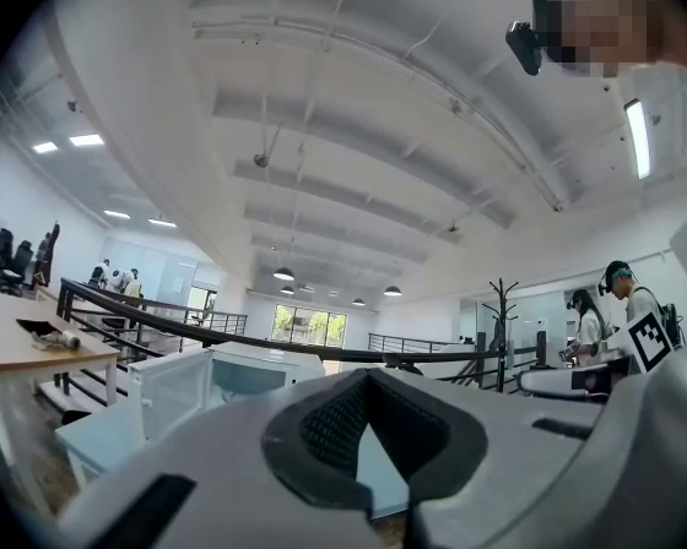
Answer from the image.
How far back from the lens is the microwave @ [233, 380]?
around 77.7 cm
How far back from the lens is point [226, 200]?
around 351.2 cm
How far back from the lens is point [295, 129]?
around 217.9 cm
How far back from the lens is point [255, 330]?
around 579.6 cm
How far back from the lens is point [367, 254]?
around 573.4 cm
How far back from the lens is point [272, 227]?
around 495.4 cm
